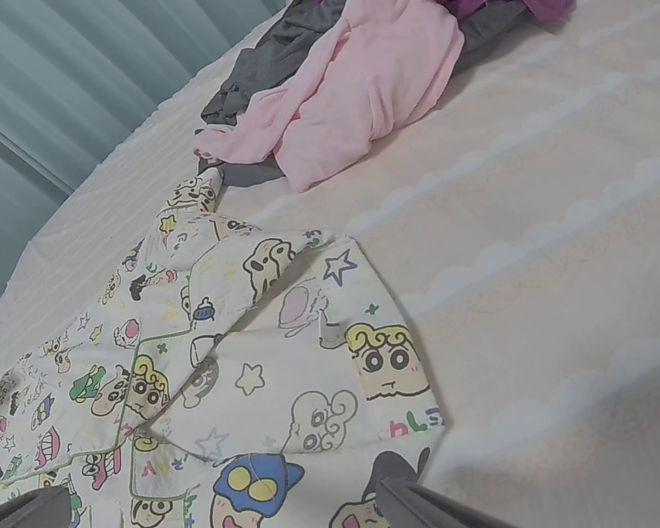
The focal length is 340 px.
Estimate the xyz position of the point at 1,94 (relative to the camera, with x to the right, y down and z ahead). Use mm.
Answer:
(-1322, -841, 946)

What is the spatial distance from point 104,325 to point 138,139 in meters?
0.811

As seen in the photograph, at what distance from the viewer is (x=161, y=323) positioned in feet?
0.893

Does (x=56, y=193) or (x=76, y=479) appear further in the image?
(x=56, y=193)

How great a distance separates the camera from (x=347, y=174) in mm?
287

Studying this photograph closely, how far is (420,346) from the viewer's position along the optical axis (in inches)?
6.80

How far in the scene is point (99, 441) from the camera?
0.678 ft

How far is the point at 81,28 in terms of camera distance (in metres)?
0.980

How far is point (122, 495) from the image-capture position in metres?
0.169

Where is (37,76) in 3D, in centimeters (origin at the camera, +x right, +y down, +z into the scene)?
(-113.3, -87.8, 99.2)

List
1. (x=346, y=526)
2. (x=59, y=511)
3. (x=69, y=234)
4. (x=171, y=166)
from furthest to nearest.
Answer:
1. (x=69, y=234)
2. (x=171, y=166)
3. (x=346, y=526)
4. (x=59, y=511)

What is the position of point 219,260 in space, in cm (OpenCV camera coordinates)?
(-8.1, -0.4, 24.0)

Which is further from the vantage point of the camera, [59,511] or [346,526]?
[346,526]

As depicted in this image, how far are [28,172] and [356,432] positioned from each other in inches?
72.57

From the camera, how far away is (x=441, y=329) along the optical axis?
6.85 inches

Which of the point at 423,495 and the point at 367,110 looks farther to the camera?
the point at 367,110

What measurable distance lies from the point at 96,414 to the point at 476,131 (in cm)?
38.8

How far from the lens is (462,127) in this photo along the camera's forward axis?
0.262 m

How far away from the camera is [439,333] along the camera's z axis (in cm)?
17.3

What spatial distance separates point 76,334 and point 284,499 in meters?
0.380

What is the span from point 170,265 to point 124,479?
0.191 meters

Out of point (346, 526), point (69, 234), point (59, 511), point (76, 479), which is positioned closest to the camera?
point (59, 511)
